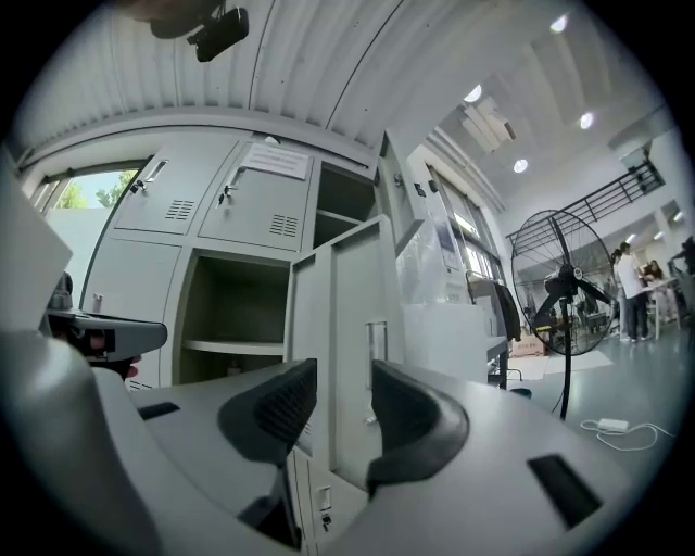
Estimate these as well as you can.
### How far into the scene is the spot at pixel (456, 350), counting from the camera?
48.7 centimeters

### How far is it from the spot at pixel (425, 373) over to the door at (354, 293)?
17.3 centimeters

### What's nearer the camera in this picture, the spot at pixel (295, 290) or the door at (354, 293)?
the door at (354, 293)

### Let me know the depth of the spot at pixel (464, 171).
333.6 centimeters

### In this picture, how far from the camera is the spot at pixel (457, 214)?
314.5 centimeters

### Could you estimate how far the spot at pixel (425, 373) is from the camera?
7.9 centimeters

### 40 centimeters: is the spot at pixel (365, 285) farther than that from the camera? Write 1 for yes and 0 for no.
0

